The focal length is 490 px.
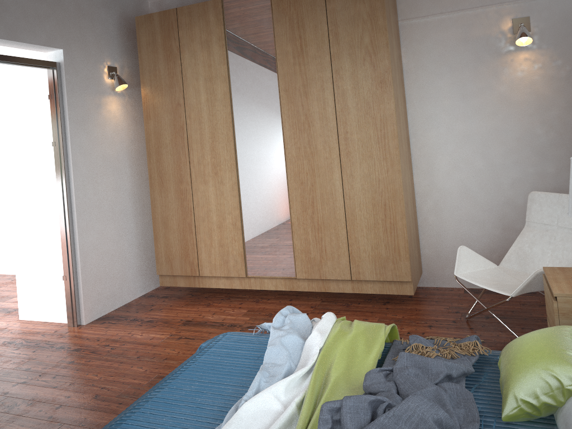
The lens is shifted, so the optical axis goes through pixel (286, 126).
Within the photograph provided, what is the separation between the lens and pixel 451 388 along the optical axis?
5.70ft

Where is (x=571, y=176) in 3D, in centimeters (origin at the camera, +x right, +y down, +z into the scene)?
(137, 24, 234)

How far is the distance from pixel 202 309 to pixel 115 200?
1215 millimetres

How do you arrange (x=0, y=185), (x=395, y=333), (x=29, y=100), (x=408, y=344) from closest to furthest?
(x=408, y=344) → (x=395, y=333) → (x=29, y=100) → (x=0, y=185)

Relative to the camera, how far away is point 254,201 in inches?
155

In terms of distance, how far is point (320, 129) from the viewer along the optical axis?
12.1ft

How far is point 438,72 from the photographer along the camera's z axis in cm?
395

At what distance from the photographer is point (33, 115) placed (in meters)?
4.02

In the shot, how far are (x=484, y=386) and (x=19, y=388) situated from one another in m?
2.59

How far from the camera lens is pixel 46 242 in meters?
3.99

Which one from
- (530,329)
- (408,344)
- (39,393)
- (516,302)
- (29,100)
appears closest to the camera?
(408,344)

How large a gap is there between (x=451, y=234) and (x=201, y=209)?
206 cm

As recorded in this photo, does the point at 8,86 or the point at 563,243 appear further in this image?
the point at 8,86

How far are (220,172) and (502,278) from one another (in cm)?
221

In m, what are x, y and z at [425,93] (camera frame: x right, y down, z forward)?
(1.14, -0.27, 3.99)

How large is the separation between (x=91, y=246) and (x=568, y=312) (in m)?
3.37

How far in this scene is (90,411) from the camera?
8.32ft

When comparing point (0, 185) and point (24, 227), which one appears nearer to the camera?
point (24, 227)

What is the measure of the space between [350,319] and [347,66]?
182 centimetres

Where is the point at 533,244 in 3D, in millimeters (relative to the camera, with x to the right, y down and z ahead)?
(1663, 796, 3279)

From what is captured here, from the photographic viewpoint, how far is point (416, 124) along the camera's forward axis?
13.2 ft

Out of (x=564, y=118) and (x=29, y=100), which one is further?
(x=29, y=100)

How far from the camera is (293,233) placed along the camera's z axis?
12.5 feet
